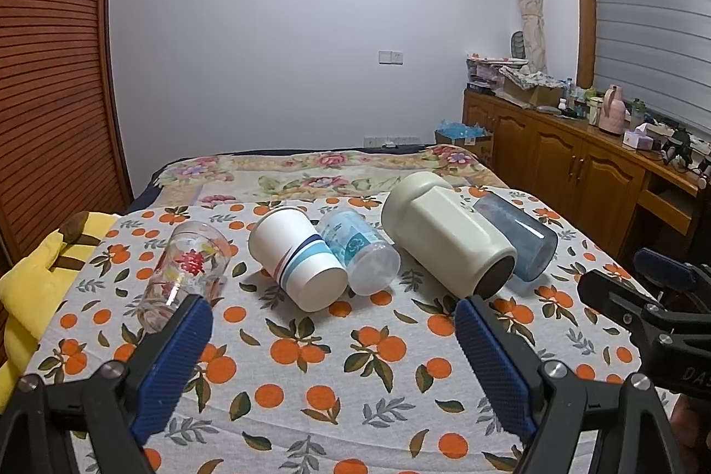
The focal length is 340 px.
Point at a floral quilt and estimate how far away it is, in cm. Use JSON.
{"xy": [311, 175], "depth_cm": 128.5}
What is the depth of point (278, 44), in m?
1.942
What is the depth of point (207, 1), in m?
1.718
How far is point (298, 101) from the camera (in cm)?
213.7
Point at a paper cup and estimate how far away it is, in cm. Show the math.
Pixel: (287, 244)
Edge pixels: (264, 215), (329, 304)
Span in the image = sqrt((329 - 264)^2 + (304 - 215)^2) = 110 px
Actual span ≈ 10.2 cm
Depth = focal length * actual span / span in the image = 340 * 10.2 / 110 = 31.5 cm
